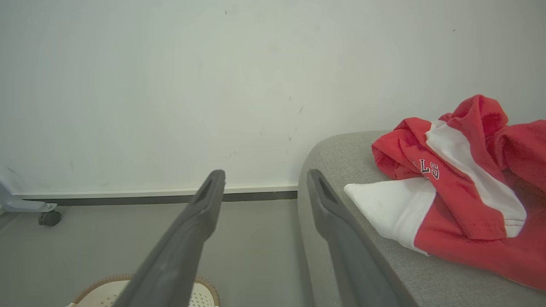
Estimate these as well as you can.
The point at (x=282, y=230) is at a depth of 0.689 metres.
Looking at the point at (x=463, y=263) and the point at (x=401, y=125), what sits nearer the lens is the point at (x=463, y=263).
Along the camera's viewing axis, the point at (x=465, y=201) is 0.198 metres out.
